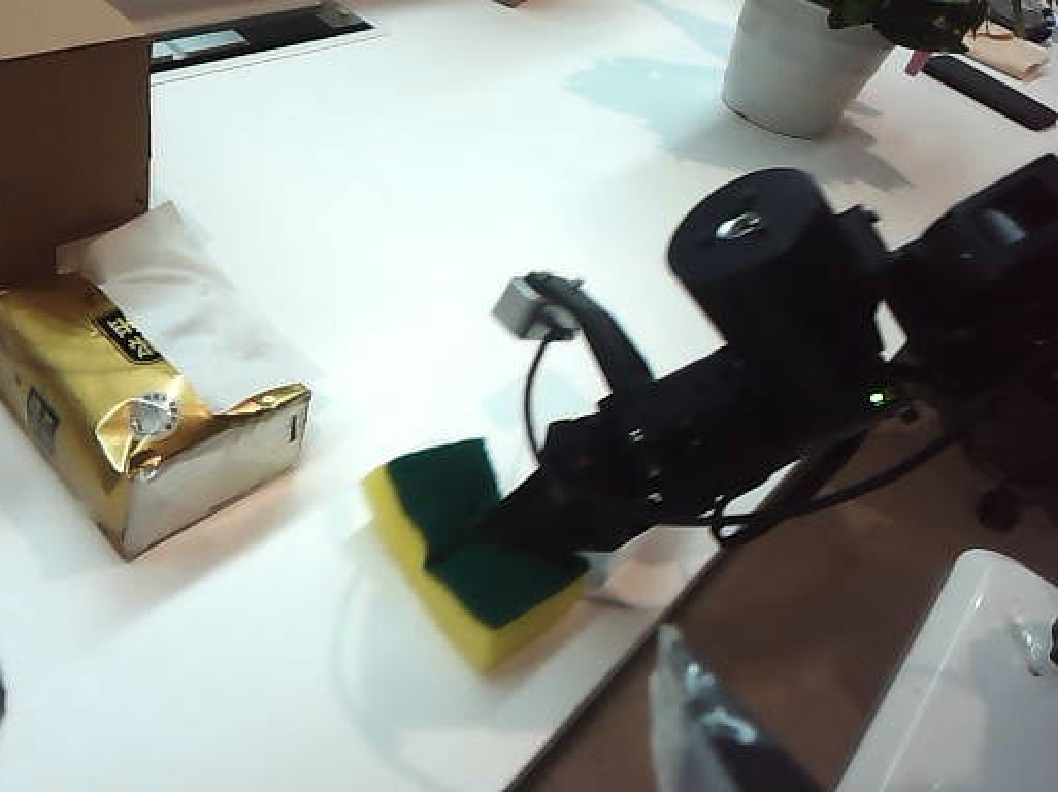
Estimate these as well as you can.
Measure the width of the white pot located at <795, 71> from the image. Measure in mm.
127 millimeters.
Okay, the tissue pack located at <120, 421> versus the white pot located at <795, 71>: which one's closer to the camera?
The tissue pack.
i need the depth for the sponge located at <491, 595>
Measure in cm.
41.7 centimeters.
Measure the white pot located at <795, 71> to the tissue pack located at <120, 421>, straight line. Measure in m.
0.749 meters.
